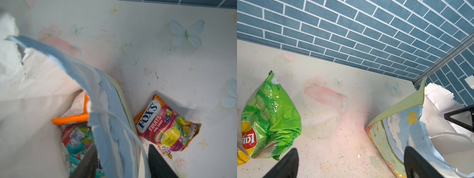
Prompt: Estimate depth: the green chip bag near (269, 113).
Response: 26.4 centimeters.

Prompt: Left/right offset of the green chip bag near (269, 113) with respect to the end effector?
Response: Left: 17.3 centimeters.

